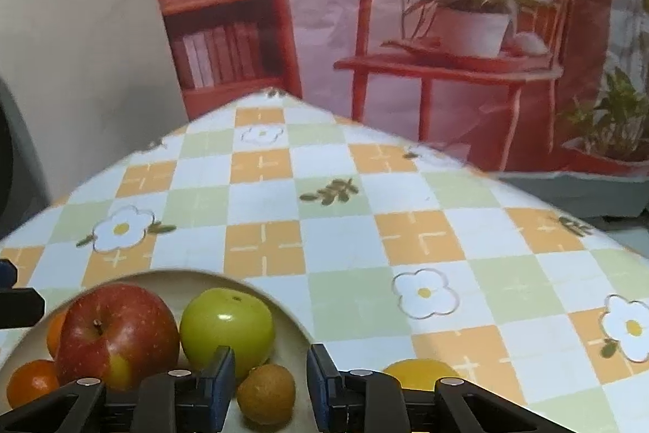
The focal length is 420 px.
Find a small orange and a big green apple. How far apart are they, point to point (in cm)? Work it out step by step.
Small orange: pixel (34, 379), depth: about 19.1 cm
Big green apple: pixel (223, 316), depth: about 19.7 cm
Difference in the image plane: about 11.1 cm
Depth difference = 19.7 - 19.1 = 0.6 cm
Straight-line distance = sqrt(difference in the image plane^2 + depth difference^2) = sqrt(11.1^2 + 0.6^2) = 11.1 cm
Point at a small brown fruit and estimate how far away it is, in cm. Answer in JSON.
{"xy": [266, 397], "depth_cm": 18.2}
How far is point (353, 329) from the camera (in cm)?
23.5
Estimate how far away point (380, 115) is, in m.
0.723
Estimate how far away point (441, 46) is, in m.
0.613
